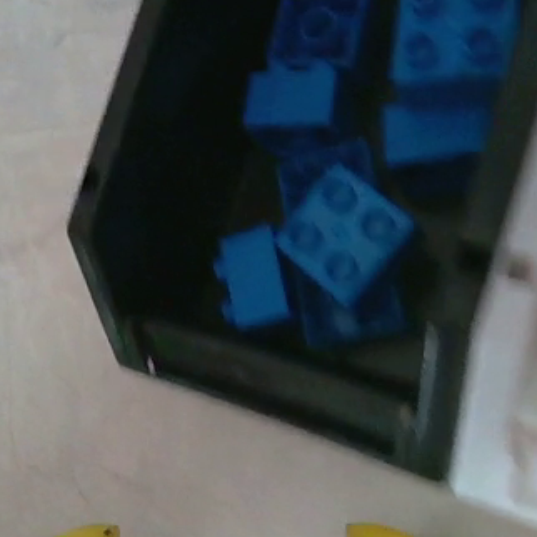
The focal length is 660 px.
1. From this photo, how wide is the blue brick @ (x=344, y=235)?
3.2 cm
